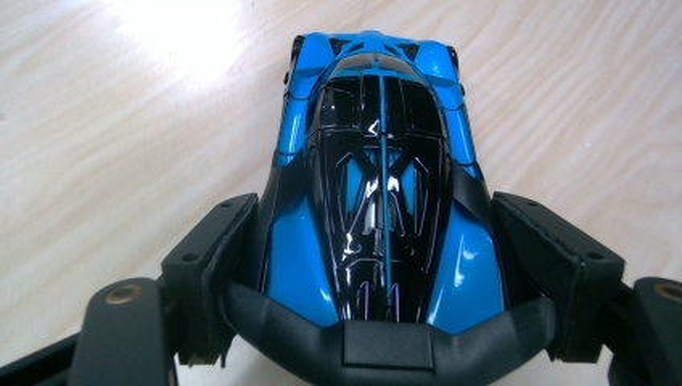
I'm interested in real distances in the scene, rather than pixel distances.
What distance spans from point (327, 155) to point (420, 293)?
3.7cm

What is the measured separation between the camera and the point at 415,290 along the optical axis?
7.2 cm

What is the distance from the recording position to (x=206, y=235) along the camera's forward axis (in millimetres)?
73

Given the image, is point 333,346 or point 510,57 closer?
point 333,346

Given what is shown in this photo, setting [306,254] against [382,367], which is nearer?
[382,367]

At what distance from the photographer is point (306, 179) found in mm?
84

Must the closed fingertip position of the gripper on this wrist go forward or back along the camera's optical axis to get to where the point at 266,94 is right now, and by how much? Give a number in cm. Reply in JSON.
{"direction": "forward", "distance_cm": 4.9}

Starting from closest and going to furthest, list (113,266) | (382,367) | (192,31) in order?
(382,367) → (113,266) → (192,31)

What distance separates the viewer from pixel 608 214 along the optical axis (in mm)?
142

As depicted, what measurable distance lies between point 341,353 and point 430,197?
41mm

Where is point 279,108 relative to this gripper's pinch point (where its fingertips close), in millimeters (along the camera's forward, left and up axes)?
(46, 38, 45)

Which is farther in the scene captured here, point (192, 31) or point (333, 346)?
point (192, 31)

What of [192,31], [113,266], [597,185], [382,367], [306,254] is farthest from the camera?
[192,31]

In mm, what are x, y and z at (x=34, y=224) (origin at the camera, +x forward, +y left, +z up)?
(130, 115, -12)

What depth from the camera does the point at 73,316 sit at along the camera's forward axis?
11.7 cm

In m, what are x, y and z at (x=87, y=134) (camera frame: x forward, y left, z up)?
(0.148, 0.108, 0.025)

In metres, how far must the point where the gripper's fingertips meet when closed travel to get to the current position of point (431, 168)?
0.034

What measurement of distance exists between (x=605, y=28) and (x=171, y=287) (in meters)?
0.245

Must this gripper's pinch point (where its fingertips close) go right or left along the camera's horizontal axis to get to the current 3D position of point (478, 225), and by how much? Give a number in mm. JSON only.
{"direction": "right", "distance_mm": 22}

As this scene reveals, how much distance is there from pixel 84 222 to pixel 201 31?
4.27 inches

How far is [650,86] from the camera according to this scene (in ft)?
0.571

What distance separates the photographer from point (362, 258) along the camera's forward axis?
74 mm

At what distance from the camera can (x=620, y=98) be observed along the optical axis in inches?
6.67

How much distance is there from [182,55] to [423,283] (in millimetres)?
161

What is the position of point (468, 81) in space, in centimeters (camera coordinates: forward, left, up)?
(17.0, -6.3, 5.5)

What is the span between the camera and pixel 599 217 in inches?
5.54

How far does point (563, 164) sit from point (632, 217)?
0.033 meters
